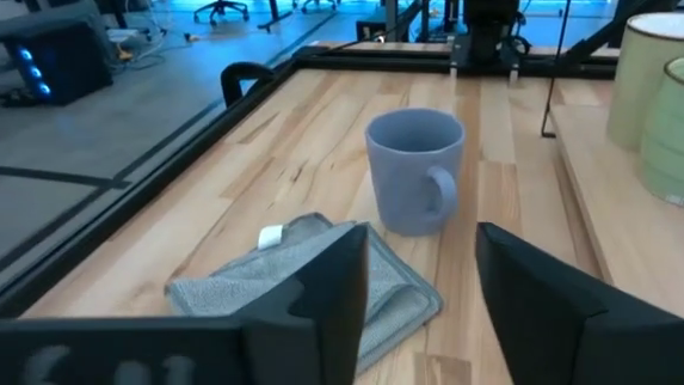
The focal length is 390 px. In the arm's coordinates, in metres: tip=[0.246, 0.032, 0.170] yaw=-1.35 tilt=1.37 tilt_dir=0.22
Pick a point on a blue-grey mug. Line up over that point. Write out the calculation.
Blue-grey mug: at (414, 170)
Going straight down, the gripper lands: below the image
Offset right in the image ≈ 0.013 m
Offset up in the image ≈ 0.191 m
Image right, in the arm's axes = (cos(yaw), sin(yaw)) = (cos(-1.35), sin(-1.35)) = (0.219, -0.976)
Image up, in the arm's axes = (-sin(yaw), cos(yaw)) = (0.976, 0.219)
Move = offset right * image right + offset up * image up = 0.013 * (0.219, -0.976) + 0.191 * (0.976, 0.219) = (0.189, 0.029) m
Goal = tip + move = (0.246, 0.032) + (0.189, 0.029) = (0.435, 0.061) m
Distance to move = sqrt(0.189^2 + 0.029^2) = 0.191 m
Already lined up (within 0.02 m)? 0.191 >= 0.02, so no
